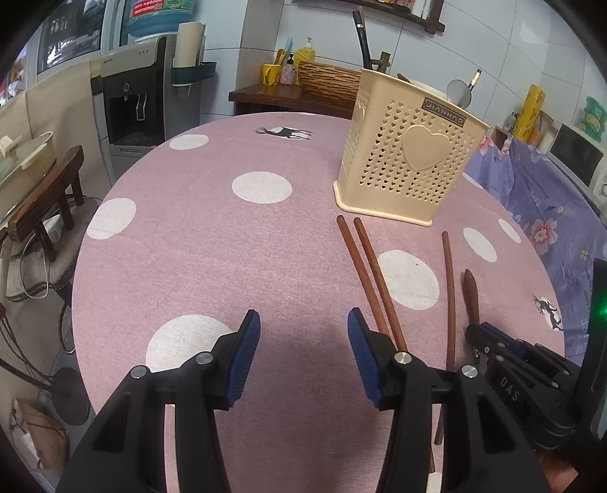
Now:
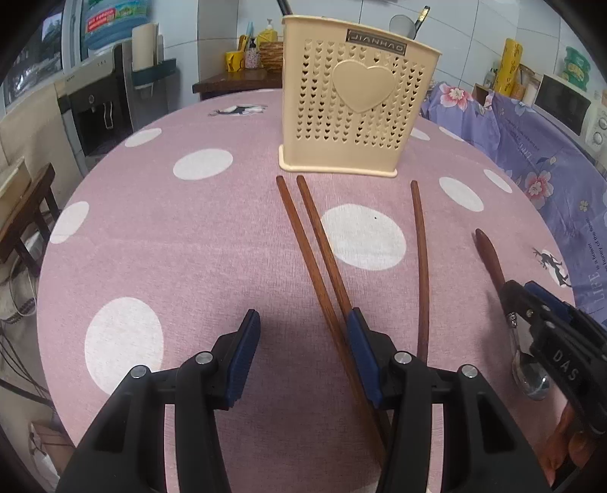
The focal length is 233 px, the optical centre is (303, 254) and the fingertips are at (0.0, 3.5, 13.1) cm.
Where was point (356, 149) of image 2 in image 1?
[405, 200]
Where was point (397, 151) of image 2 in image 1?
[437, 206]
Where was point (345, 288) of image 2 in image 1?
[399, 323]
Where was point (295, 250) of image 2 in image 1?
[359, 288]
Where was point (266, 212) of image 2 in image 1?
[331, 249]
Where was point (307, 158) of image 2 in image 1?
[364, 202]
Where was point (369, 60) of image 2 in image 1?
[434, 128]
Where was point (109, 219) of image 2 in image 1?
[165, 226]
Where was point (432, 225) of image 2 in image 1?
[458, 273]
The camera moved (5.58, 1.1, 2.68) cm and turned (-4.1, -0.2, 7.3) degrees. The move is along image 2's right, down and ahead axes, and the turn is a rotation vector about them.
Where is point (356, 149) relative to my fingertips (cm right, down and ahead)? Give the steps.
Match in image 1: (405, 200)
Lens distortion: too large to triangulate
Depth by eye ≈ 21.5 cm
Right of the camera ≈ 5.3 cm
Down from the camera ≈ -10.6 cm
Offset = (right, down, depth) - fingertips = (5.3, -10.6, 21.5) - (0.0, 3.5, 13.1) = (5.3, -14.1, 8.4) cm
Between the fingers? no
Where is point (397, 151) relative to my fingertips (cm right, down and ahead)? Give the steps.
Match in image 1: (437, 206)
Lens distortion: too large to triangulate
Depth by eye ≈ 21.8 cm
Right of the camera ≈ 10.0 cm
Down from the camera ≈ -11.0 cm
Offset = (right, down, depth) - fingertips = (10.0, -11.0, 21.8) - (0.0, 3.5, 13.1) = (10.0, -14.5, 8.7) cm
Between the fingers? no
